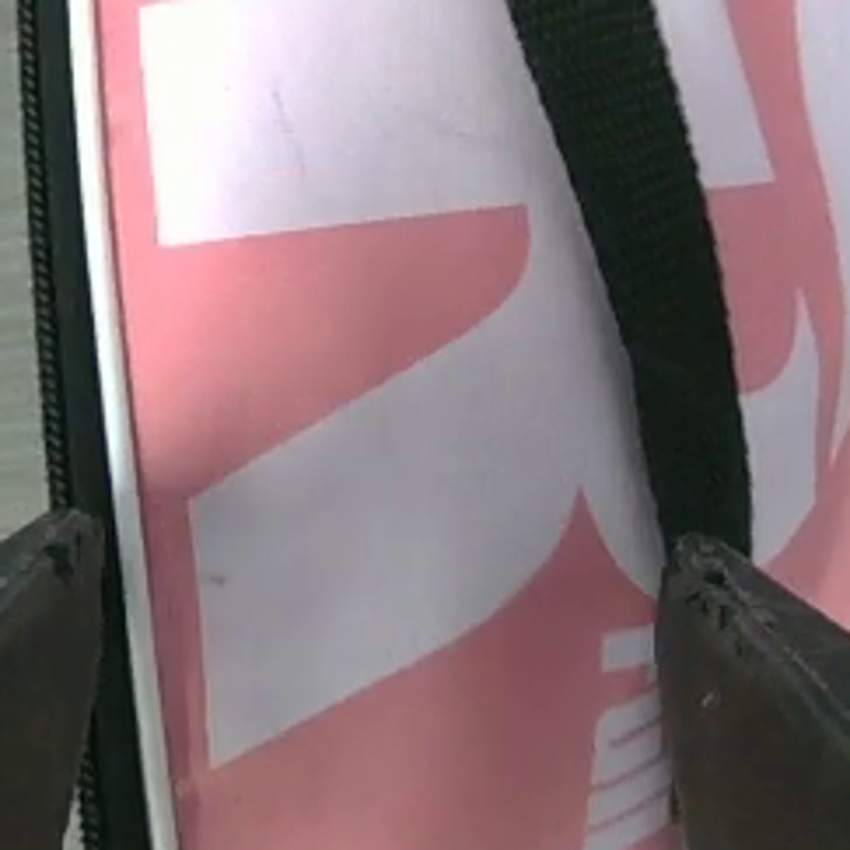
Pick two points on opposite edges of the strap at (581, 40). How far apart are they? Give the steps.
Real size ≈ 1.5 cm
Endpoints: (524, 60), (653, 16)
Apparent size = √((653 - 524)² + (60 - 16)²) = 136 px
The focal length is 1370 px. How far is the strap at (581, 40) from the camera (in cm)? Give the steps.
Distance = focal length · real size / apparent size = 1370 · 1.5 / 136 = 15.1 cm
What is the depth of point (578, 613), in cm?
16.0
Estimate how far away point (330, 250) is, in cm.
14.4
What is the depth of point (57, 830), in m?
0.135
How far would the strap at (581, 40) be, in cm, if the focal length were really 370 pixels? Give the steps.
Distance = focal length · real size / apparent size = 370 · 1.5 / 136 = 4.1 cm
